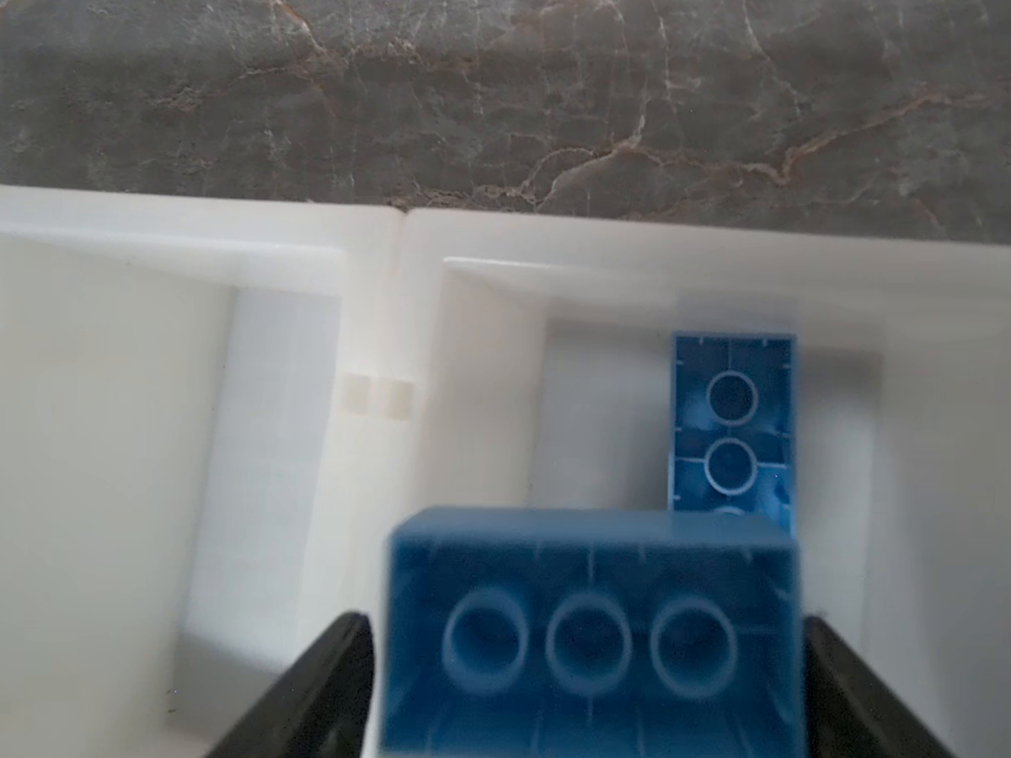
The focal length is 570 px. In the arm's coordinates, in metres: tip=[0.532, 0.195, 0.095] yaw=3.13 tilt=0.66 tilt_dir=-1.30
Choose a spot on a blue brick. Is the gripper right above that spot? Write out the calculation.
Blue brick: pixel (588, 624)
Going straight down, the gripper lands at: (578, 639)
Gap right in the picture ≈ 0.006 m
Gap up in the picture ≈ 0.010 m
Picture right, in the arm's axes = (cos(yaw), sin(yaw)) = (cos(3.13), sin(3.13)) = (-1.000, 0.012)
Picture up, in the arm's axes = (-sin(yaw), cos(yaw)) = (-0.012, -1.000)
Move = gap right · picture right + gap up · picture up = 0.006 · (-1.000, 0.012) + 0.010 · (-0.012, -1.000) = (-0.006, -0.010) m
Target = tip + move = (0.532, 0.195) + (-0.006, -0.010) = (0.526, 0.185) m
Length of the move = √((-0.006)² + (-0.010)²) = 0.012 m
Lined up (within 0.02 m)? 0.012 < 0.02, so yes
